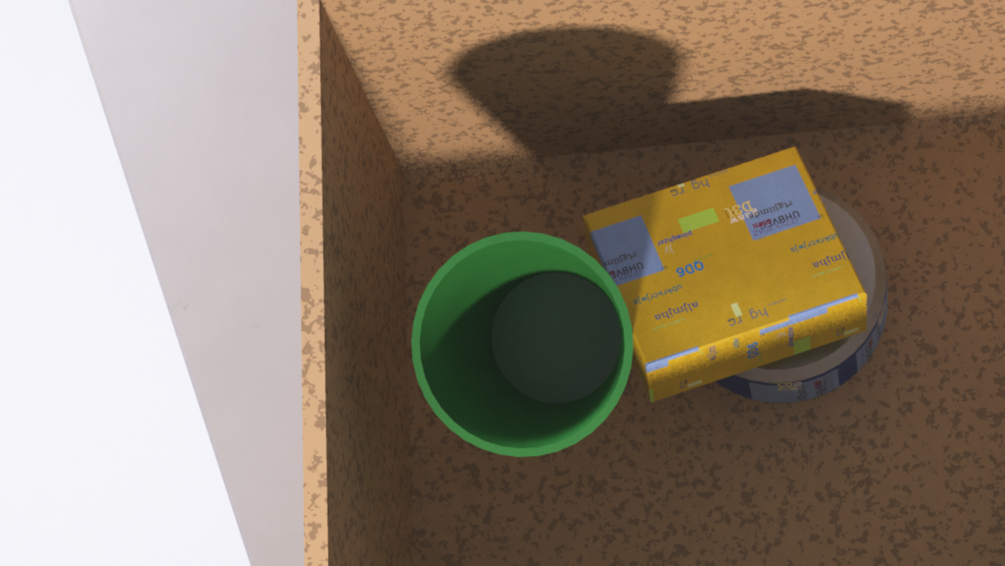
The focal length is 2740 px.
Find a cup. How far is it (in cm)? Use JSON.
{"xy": [522, 344], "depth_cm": 103.8}
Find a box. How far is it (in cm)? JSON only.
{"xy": [728, 273], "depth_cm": 104.2}
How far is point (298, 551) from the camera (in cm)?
111.2
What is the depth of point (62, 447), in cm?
191.4
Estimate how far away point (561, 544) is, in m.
1.093
